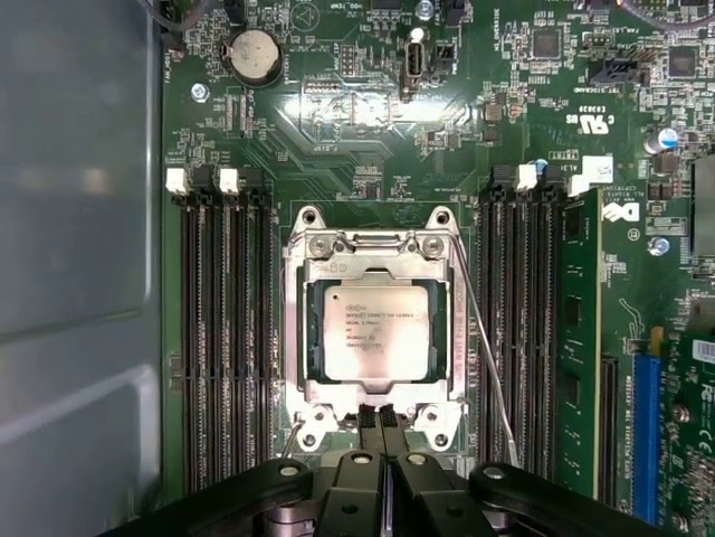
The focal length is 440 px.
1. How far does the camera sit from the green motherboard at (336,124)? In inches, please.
The green motherboard at (336,124) sits 7.4 inches from the camera.
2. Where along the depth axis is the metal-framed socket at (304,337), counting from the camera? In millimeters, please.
The metal-framed socket at (304,337) has a depth from the camera of 187 millimeters.
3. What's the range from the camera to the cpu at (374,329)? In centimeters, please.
The camera is separated from the cpu at (374,329) by 18.1 centimeters.
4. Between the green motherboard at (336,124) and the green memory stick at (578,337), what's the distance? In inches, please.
The green motherboard at (336,124) and the green memory stick at (578,337) are 5.1 inches apart.
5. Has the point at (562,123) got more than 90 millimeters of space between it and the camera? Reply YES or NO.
YES
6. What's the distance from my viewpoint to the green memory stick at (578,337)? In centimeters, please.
The green memory stick at (578,337) lies at roughly 17.0 centimeters from the camera.
